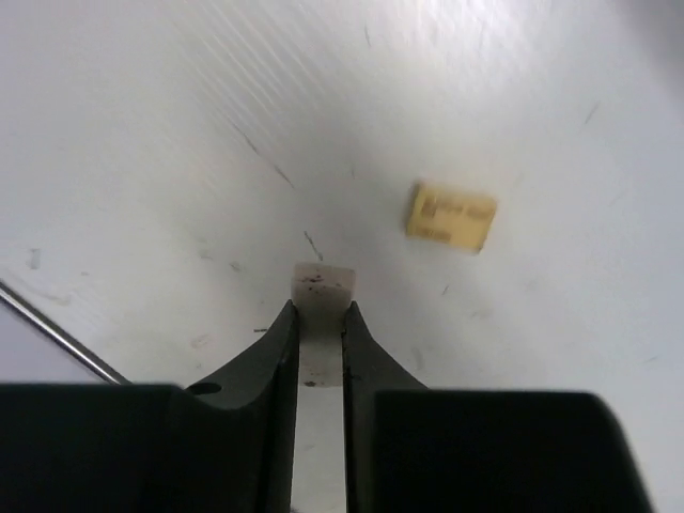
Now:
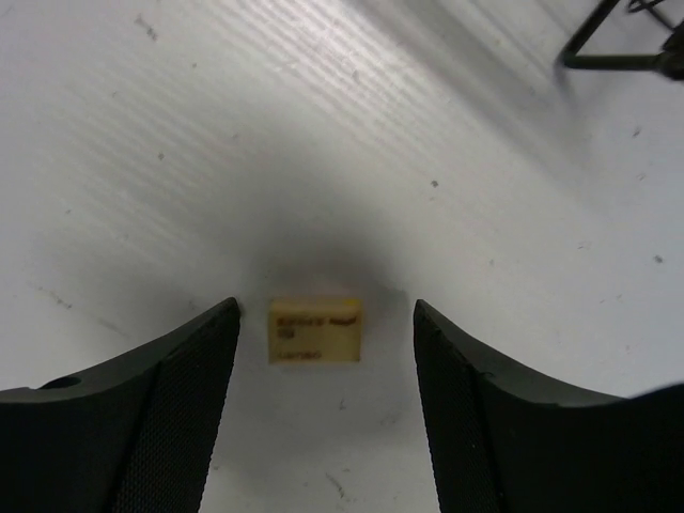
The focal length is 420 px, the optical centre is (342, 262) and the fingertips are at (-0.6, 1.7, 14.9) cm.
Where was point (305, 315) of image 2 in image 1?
[448, 201]
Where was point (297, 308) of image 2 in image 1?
[444, 194]
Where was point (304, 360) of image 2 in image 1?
[435, 239]
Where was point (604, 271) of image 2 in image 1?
out of view
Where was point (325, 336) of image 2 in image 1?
[459, 223]
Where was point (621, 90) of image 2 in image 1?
out of view
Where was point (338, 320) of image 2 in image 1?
[473, 213]
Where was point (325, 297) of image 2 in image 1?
[468, 192]
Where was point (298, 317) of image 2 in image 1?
[443, 202]
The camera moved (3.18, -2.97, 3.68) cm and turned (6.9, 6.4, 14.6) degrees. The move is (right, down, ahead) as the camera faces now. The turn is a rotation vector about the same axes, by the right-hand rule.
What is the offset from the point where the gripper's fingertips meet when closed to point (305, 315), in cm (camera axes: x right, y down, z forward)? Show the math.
Match in image 1: (448, 201)
Lens distortion: small
Corrected for the turn = (448, 201) rotated by (-6.9, -6.4, -14.6) degrees = (387, 234)
Disparity in x = 387 - 305 = 82 px
Pixels from centre = 387 - 342 = 45 px
Depth = (focal length * move right - pixels from centre * move ahead) / disparity = (420 * 3.18 - 45 * 3.68) / 82 = (1335.6 - 165.6) / 82 = 1170 / 82 = 14.3 cm
Right of the camera = (x - centre x) * depth / focal length = (305 - 342) * 14.3 / 420 = -1.3 cm
Down from the camera = (y - centre y) * depth / focal length = (315 - 262) * 14.3 / 420 = 1.8 cm
From the fingertips = (right, down, depth) - fingertips = (-1.3, 1.8, 14.3) - (-0.6, 1.7, 14.9) = (-0.7, 0.1, -0.6) cm
If I closed now, would that point be between the fingertips? yes
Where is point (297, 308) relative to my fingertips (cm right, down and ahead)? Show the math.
Match in image 1: (444, 194)
Lens distortion: small
Corrected for the turn = (444, 194) rotated by (-6.9, -6.4, -14.6) degrees = (381, 229)
Disparity in x = 381 - 297 = 84 px
Pixels from centre = 381 - 342 = 39 px
Depth = (focal length * move right - pixels from centre * move ahead) / disparity = (420 * 3.18 - 39 * 3.68) / 84 = (1335.6 - 143.52) / 84 = 1192.08 / 84 = 14.2 cm
Right of the camera = (x - centre x) * depth / focal length = (297 - 342) * 14.2 / 420 = -1.5 cm
Down from the camera = (y - centre y) * depth / focal length = (308 - 262) * 14.2 / 420 = 1.6 cm
From the fingertips = (right, down, depth) - fingertips = (-1.5, 1.6, 14.2) - (-0.6, 1.7, 14.9) = (-0.9, -0.1, -0.7) cm
If I closed now, would that point be between the fingertips? yes
